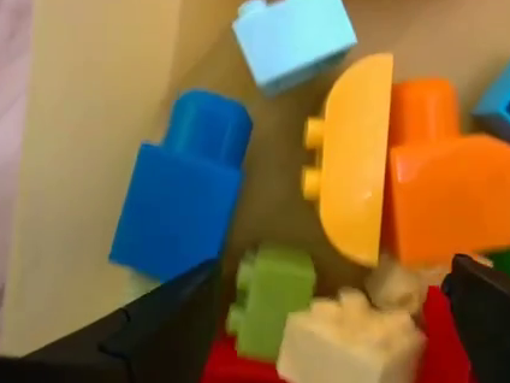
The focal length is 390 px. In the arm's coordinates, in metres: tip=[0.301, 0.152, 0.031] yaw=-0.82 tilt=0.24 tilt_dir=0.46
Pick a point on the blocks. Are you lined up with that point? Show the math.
Blocks: pixel (367, 213)
Where the gripper would land: (315, 238)
Gap right in the picture ~ 0.012 m
Gap up in the picture ~ 0.015 m
Picture right, in the arm's axes = (cos(yaw), sin(yaw)) = (cos(-0.82), sin(-0.82)) = (0.682, -0.731)
Picture up, in the arm's axes = (-sin(yaw), cos(yaw)) = (0.731, 0.682)
Move = gap right * picture right + gap up * picture up = 0.012 * (0.682, -0.731) + 0.015 * (0.731, 0.682) = (0.019, 0.001) m
Goal = tip + move = (0.301, 0.152) + (0.019, 0.001) = (0.320, 0.153) m
Length of the move = sqrt(0.019**2 + 0.001**2) = 0.019 m
Lined up (within 0.02 m)? 0.019 < 0.02, so yes
